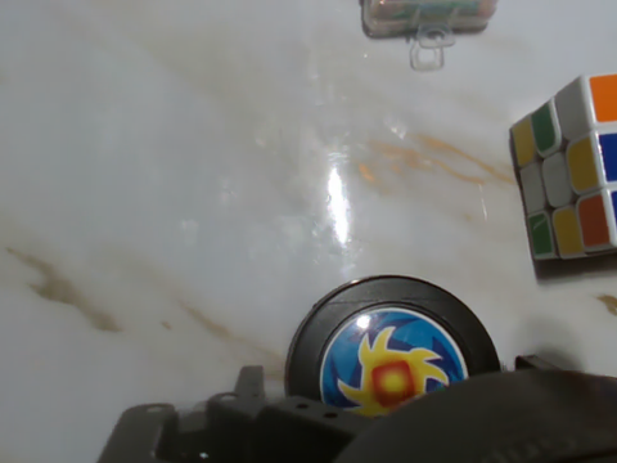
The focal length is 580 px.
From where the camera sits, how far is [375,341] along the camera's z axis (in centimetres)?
19.9

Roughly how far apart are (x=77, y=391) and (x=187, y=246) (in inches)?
2.76

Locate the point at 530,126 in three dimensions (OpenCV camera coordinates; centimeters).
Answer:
(8.2, -3.9, 22.1)

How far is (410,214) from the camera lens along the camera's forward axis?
0.772 feet

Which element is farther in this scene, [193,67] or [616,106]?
[193,67]

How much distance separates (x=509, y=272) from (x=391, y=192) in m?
0.056

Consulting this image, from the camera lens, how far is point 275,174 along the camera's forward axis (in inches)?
9.29

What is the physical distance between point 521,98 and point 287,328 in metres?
0.133

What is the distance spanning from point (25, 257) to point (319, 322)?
12.3 cm

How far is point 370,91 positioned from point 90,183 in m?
0.121

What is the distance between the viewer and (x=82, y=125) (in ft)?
0.777

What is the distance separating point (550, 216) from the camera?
0.704 ft

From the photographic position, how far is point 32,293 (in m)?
0.227

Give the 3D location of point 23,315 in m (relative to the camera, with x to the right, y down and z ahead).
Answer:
(-0.113, 0.033, 0.226)

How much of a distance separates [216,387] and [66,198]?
9.7 centimetres

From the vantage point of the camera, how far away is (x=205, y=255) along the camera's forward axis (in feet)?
0.758

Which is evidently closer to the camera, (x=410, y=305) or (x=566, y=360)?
(x=410, y=305)

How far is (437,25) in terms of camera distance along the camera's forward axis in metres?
0.239

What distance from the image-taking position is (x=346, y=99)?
0.241 m

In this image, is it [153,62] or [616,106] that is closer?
[616,106]

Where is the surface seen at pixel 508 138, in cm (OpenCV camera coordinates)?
(8.1, -3.8, 24.0)
